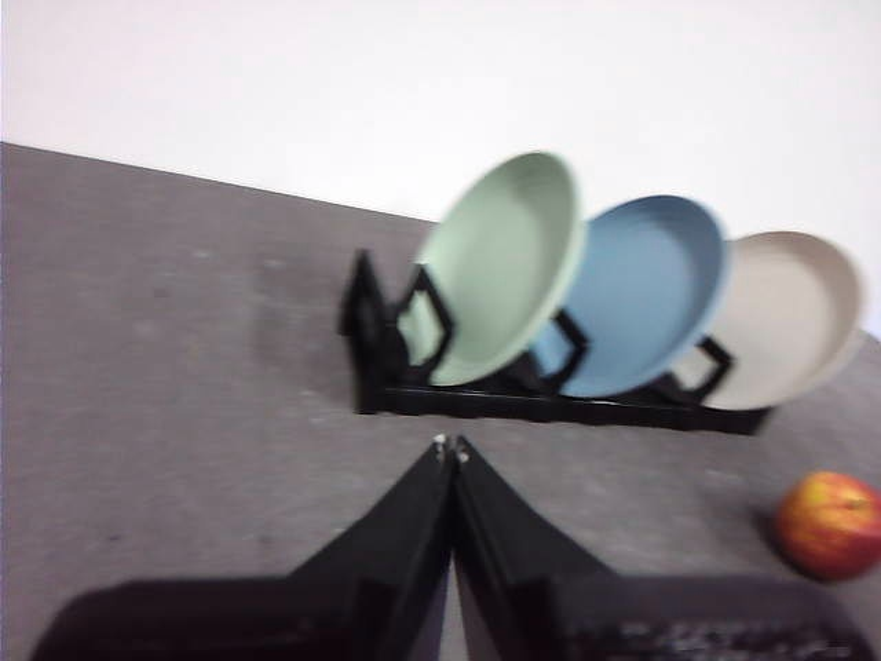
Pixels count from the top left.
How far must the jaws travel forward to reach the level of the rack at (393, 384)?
30.4 centimeters
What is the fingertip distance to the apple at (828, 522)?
41.3 centimeters
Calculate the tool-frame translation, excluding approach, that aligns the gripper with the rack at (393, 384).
Left 4.3 centimeters / down 12.7 centimeters
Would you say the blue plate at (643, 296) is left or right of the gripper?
Right
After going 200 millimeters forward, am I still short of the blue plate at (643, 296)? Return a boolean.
True
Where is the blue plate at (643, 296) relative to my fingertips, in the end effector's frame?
Right 16.7 centimeters / down 9.0 centimeters / forward 40.3 centimeters
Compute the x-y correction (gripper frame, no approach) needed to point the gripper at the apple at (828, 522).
Right 26.1 centimeters / down 20.5 centimeters
